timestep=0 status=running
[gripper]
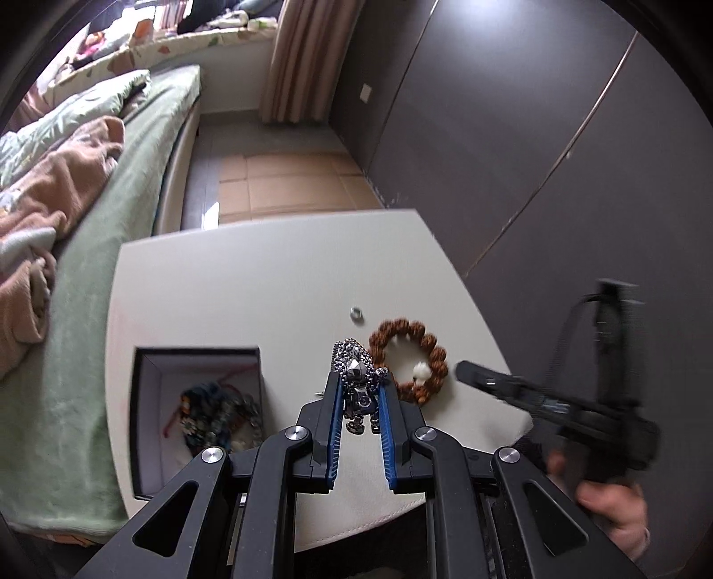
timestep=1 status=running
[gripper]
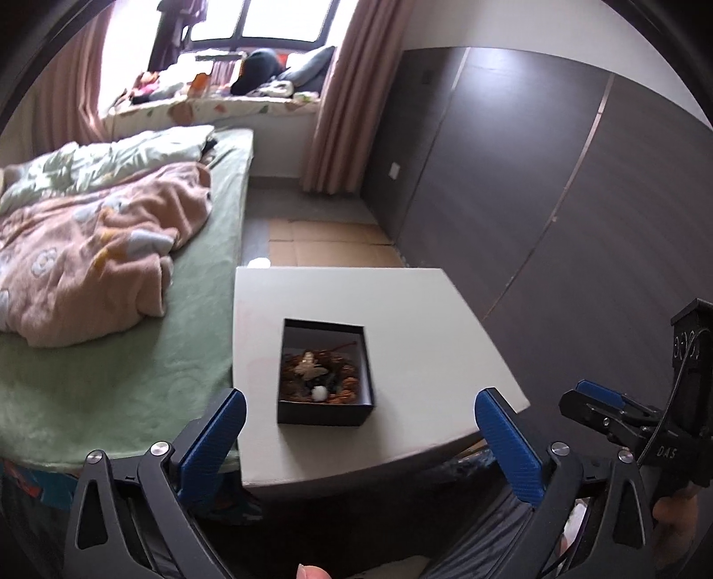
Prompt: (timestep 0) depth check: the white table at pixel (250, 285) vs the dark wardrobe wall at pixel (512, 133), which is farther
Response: dark wardrobe wall

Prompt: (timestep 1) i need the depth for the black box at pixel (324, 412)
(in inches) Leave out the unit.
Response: 10.9

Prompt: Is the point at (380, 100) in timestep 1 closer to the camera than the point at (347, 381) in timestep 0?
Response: No

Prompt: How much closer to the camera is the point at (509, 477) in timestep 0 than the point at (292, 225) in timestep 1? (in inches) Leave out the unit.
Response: 55.1

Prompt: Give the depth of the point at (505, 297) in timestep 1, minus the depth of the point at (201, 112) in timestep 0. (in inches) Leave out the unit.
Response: -11.7

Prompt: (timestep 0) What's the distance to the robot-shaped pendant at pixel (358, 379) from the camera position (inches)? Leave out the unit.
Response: 4.5

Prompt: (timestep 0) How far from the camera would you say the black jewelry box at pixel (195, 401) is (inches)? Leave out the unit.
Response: 7.3

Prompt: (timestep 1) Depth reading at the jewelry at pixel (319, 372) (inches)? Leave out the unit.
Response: 12.8

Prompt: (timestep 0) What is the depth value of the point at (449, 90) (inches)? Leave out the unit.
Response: 25.0

